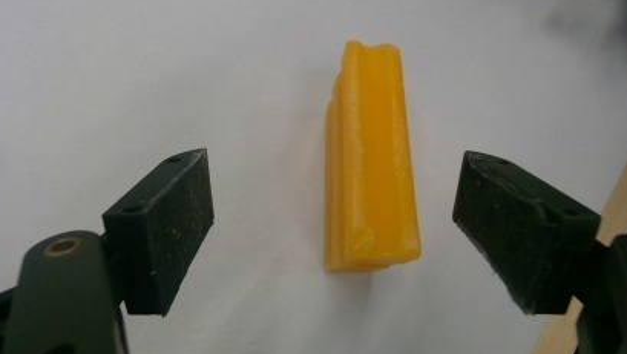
[INFO] the spot at pixel (200, 140) camera depth: 21.2 cm
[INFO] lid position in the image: Not found
[INFO] depth of the spot at pixel (128, 222): 6.9 cm
